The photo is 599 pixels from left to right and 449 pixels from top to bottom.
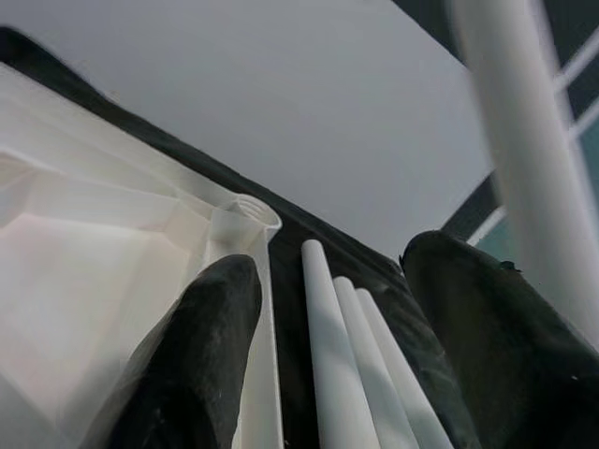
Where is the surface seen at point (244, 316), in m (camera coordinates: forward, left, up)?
(0.085, 0.014, -0.021)

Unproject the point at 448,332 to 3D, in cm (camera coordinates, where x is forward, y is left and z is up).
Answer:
(8.0, -3.0, -2.3)

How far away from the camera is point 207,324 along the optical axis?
0.067m

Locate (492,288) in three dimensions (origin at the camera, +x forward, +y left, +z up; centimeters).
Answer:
(7.1, -3.4, -1.2)

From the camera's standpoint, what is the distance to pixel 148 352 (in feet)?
0.207

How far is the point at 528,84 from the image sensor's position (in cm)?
16.9

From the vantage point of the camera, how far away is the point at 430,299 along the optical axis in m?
0.090

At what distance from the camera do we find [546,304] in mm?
65

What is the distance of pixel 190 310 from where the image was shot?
0.071 metres

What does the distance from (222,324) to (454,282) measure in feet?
0.158

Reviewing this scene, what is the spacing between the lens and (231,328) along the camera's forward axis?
74 millimetres

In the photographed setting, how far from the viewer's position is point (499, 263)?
7.7cm

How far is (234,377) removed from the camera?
0.252ft
